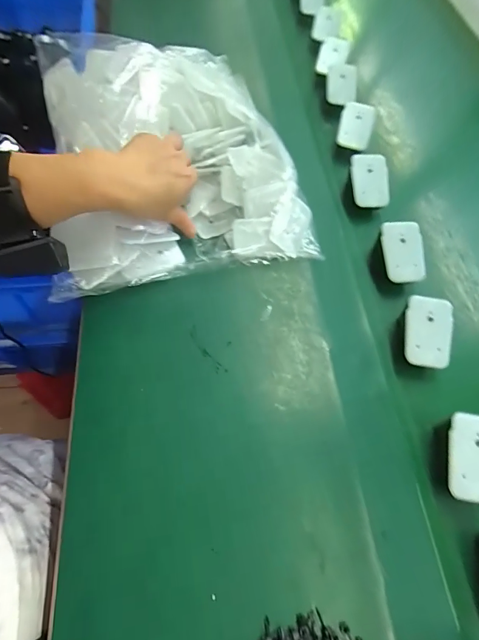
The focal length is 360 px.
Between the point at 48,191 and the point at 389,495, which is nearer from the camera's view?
the point at 48,191

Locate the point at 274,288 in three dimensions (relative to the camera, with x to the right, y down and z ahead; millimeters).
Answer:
(38, -34, 399)

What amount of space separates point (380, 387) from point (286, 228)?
0.638 ft

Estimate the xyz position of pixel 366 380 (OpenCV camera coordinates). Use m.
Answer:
(0.123, 0.058, 0.356)

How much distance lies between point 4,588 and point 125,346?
212 millimetres

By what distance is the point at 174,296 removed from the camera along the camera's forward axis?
0.37m

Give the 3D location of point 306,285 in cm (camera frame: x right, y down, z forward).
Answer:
(7.3, -3.7, 39.9)

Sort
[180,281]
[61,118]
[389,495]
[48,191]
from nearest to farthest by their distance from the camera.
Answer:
[48,191] < [389,495] < [180,281] < [61,118]

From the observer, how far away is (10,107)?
0.57 metres

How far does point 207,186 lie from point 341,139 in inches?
7.64

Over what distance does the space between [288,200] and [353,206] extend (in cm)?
9.7

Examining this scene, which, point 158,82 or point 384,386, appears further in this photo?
point 158,82

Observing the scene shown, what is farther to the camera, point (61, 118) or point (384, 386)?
point (61, 118)

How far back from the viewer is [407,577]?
303 millimetres

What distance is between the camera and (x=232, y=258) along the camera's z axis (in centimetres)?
39.7

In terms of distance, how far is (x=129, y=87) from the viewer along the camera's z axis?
38.5 cm

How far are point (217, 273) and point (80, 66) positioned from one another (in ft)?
1.05

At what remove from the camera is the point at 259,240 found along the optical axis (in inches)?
15.93

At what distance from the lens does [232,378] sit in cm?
35.6

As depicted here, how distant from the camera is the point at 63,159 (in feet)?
0.95

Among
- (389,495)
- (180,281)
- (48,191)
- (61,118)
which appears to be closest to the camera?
(48,191)

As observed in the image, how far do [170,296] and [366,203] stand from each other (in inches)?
10.33

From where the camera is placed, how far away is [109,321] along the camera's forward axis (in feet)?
1.16
